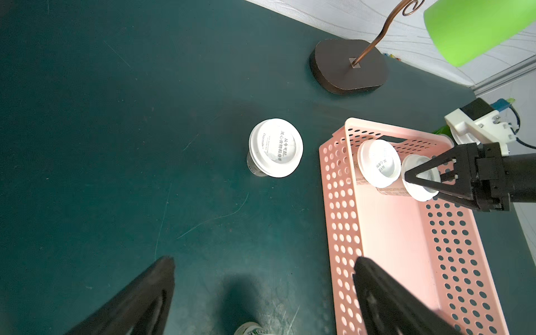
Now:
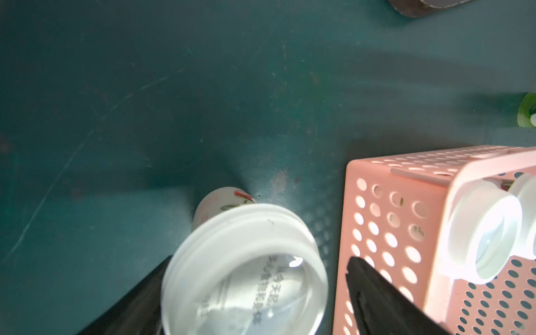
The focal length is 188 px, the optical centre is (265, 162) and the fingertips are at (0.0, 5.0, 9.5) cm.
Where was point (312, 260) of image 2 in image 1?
[296, 138]
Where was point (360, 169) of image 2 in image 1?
[323, 145]
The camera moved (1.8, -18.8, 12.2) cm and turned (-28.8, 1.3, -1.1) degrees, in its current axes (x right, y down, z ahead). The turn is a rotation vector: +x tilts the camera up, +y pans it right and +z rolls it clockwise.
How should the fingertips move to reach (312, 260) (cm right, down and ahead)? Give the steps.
Same point in image 1: (296, 138)
Lens distortion: small
Without the rotation = (296, 138) rotated by (28.8, -1.3, 1.1) degrees = (300, 26)
Shift in y = 26 - 260 = -234 px
Pixels from centre = 26 - 162 = -136 px
Depth = (focal length * move down - pixels from centre * move ahead) / shift = (188 * (-18.8) - (-136) * 12.2) / (-234) = (-3534.4 - (-1659.2)) / (-234) = -1875.2 / (-234) = 8.0 cm
Right of the camera ~ 2.0 cm
Down from the camera ~ 3.9 cm
Offset = (right, down, depth) - fingertips = (2.0, 3.9, 8.0) - (0.0, 5.0, 9.5) = (2.0, -1.1, -1.5) cm
Between the fingers? maybe
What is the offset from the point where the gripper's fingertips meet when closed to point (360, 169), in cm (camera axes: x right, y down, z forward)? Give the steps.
Same point in image 1: (323, 145)
Lens distortion: small
Without the rotation = (323, 145) rotated by (28.8, -1.3, 1.1) degrees = (331, 37)
Shift in y = 37 - 169 = -132 px
Pixels from centre = 37 - 162 = -125 px
Depth = (focal length * move down - pixels from centre * move ahead) / shift = (188 * (-18.8) - (-125) * 12.2) / (-132) = (-3534.4 - (-1525)) / (-132) = -2009.4 / (-132) = 15.2 cm
Right of the camera = (x - centre x) * depth / focal length = (360 - 265) * 15.2 / 188 = 7.7 cm
Down from the camera = (y - centre y) * depth / focal length = (169 - 162) * 15.2 / 188 = 0.6 cm
Offset = (right, down, depth) - fingertips = (7.7, 0.6, 15.2) - (0.0, 5.0, 9.5) = (7.7, -4.4, 5.7) cm
Between the fingers? no
